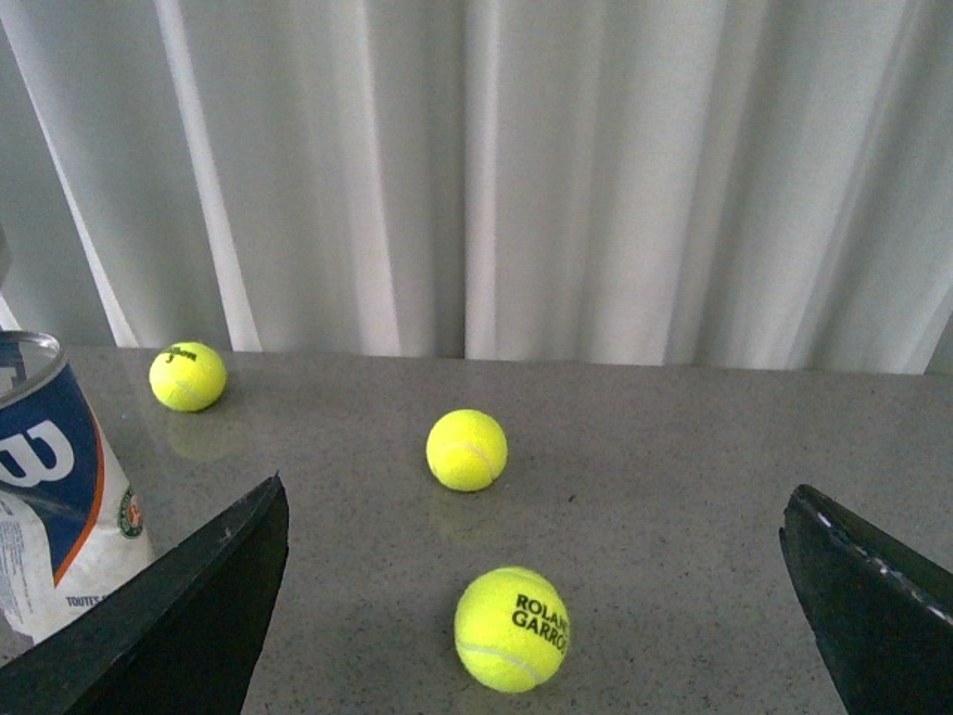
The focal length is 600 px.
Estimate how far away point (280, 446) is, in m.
0.55
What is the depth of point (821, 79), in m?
0.54
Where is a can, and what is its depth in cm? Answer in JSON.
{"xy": [75, 539], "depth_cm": 27.9}
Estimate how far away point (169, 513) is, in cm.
47.7
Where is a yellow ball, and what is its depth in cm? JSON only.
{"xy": [511, 624], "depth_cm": 32.5}
